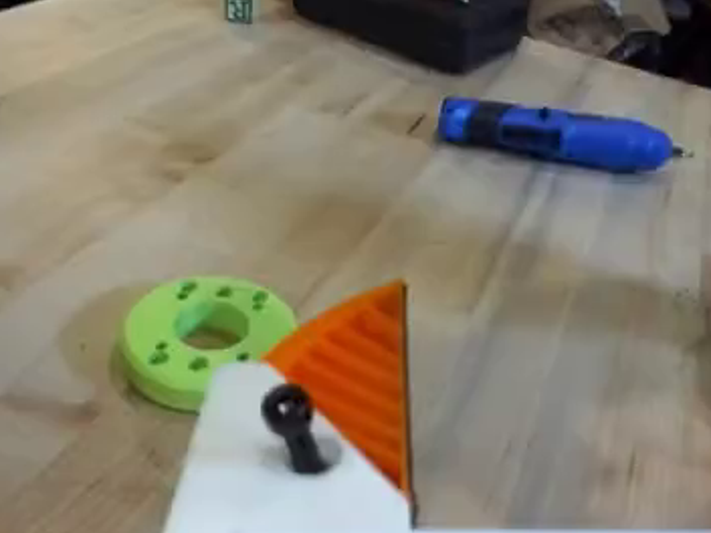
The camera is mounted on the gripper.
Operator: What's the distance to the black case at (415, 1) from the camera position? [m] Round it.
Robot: Approximately 0.78 m
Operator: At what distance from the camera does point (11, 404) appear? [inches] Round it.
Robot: Approximately 14 in
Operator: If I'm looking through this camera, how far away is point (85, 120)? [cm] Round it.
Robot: Approximately 60 cm
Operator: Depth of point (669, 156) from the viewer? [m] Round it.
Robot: Approximately 0.69 m
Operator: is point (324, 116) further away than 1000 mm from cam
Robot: No
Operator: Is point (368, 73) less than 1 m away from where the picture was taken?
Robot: Yes
